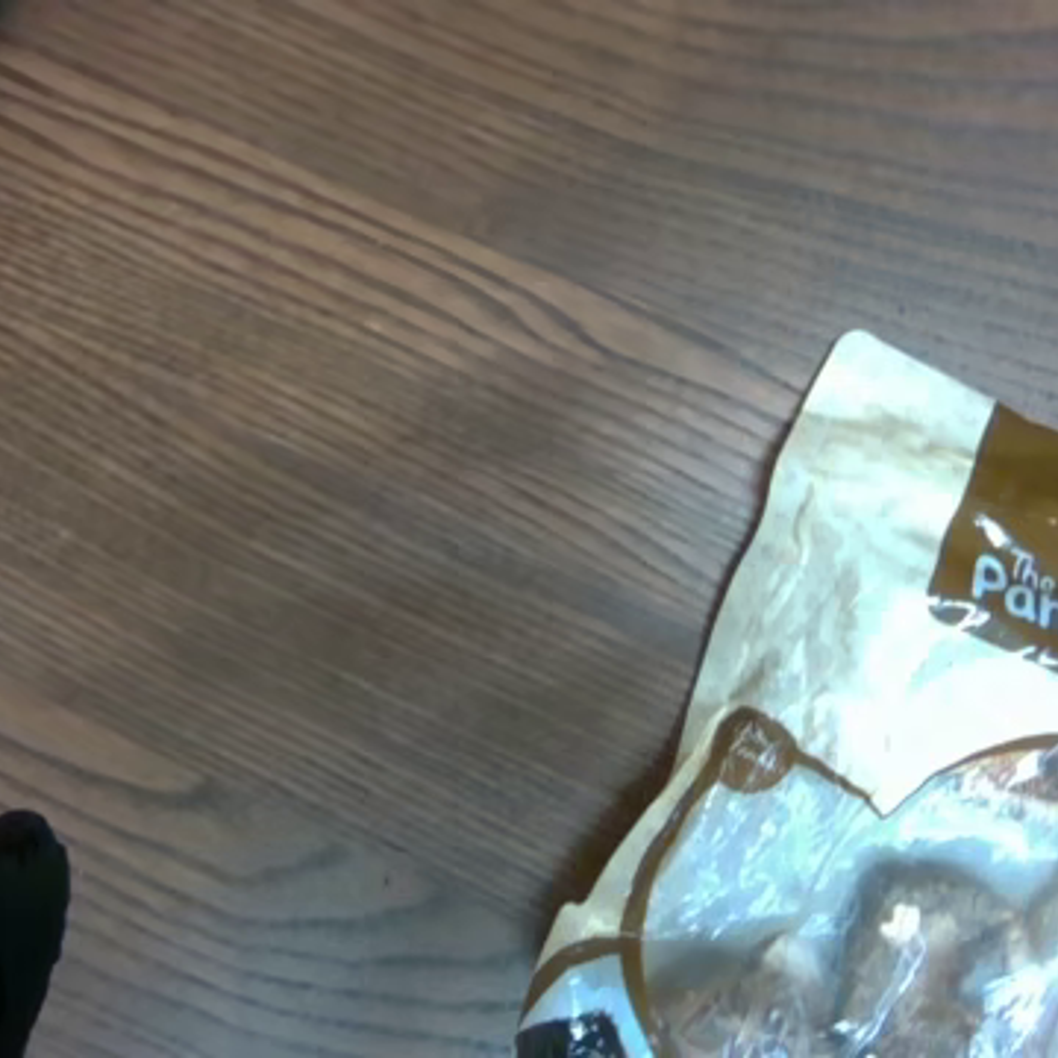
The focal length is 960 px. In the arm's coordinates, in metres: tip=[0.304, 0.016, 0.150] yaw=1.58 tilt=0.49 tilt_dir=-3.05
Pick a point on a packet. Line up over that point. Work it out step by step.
Packet: pixel (1033, 648)
Spot straight below the gripper: (576, 680)
Gap right in the picture ≈ 0.105 m
Gap up in the picture ≈ 0.012 m
Picture right, in the arm's axes = (cos(yaw), sin(yaw)) = (cos(1.58), sin(1.58)) = (-0.009, 1.000)
Picture up, in the arm's axes = (-sin(yaw), cos(yaw)) = (-1.000, -0.009)
Move = gap right × picture right + gap up × picture up = 0.105 × (-0.009, 1.000) + 0.012 × (-1.000, -0.009) = (-0.013, 0.105) m
New position = tip + move = (0.304, 0.016) + (-0.013, 0.105) = (0.291, 0.121) m
Distance to move = √((-0.013)² + 0.105²) = 0.106 m
Lined up before the move (within 0.02 m)? 0.106 ≥ 0.02, so no
